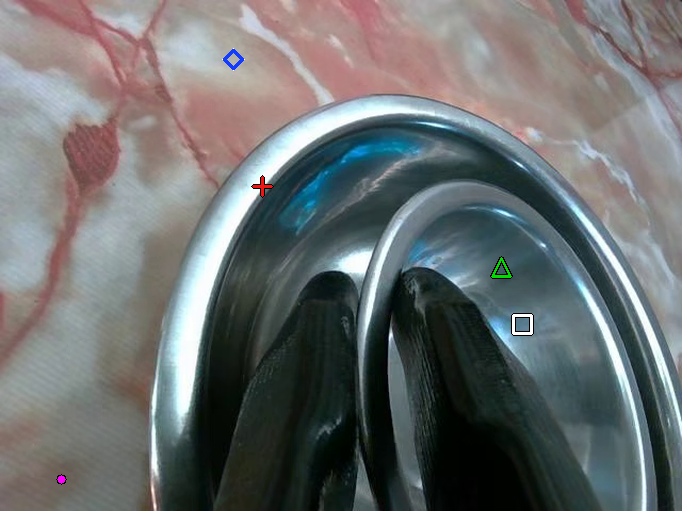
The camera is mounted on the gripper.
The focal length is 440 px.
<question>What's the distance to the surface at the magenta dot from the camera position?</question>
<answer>0.095 m</answer>
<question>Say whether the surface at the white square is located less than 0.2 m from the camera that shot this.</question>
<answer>yes</answer>
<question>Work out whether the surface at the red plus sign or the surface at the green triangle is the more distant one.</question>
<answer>the surface at the green triangle</answer>
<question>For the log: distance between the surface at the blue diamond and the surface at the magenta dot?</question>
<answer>0.143 m</answer>
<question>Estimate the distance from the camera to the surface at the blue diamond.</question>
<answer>0.164 m</answer>
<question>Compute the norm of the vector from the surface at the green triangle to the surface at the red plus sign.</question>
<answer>0.099 m</answer>
